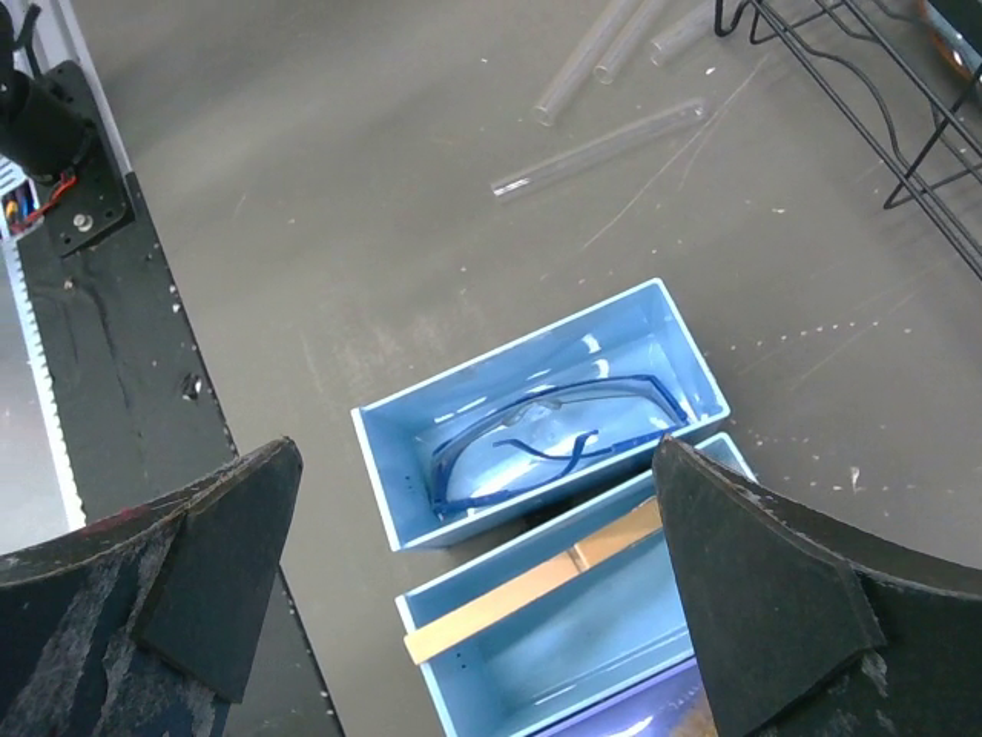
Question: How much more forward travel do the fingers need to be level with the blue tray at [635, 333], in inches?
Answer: 6.2

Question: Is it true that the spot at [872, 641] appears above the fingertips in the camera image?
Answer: no

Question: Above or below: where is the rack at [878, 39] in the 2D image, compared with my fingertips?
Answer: above

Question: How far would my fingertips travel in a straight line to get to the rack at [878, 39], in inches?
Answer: 15.0

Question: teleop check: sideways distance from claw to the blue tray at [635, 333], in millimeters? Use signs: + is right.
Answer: 87

